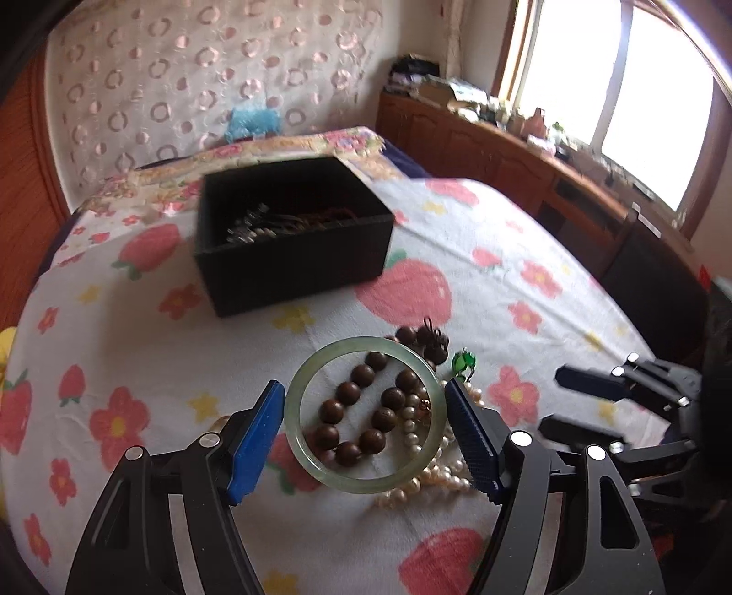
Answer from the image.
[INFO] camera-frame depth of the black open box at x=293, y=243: 156 mm.
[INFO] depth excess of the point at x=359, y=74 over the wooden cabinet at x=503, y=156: 373 mm.
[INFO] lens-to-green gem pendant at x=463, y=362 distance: 166 mm.
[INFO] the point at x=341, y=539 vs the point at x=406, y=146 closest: The point at x=341, y=539.
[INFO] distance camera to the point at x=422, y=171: 1073 mm.
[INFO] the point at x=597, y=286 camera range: 274 mm.
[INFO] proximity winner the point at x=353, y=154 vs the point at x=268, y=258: The point at x=268, y=258.
